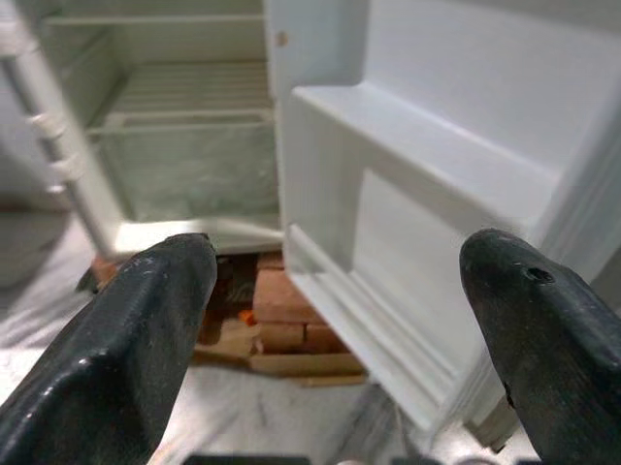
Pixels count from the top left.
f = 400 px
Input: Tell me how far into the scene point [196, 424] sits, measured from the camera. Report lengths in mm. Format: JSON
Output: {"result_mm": 773}
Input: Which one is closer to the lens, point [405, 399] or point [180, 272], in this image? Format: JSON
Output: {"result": "point [180, 272]"}
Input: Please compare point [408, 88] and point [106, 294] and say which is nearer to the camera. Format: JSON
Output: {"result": "point [106, 294]"}
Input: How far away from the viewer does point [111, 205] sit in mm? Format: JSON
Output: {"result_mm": 766}
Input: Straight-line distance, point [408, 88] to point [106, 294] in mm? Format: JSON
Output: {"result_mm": 405}
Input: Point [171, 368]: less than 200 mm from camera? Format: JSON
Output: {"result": true}
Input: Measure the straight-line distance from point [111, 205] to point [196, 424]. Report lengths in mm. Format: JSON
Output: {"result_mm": 459}
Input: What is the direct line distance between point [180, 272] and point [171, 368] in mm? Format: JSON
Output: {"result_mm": 19}
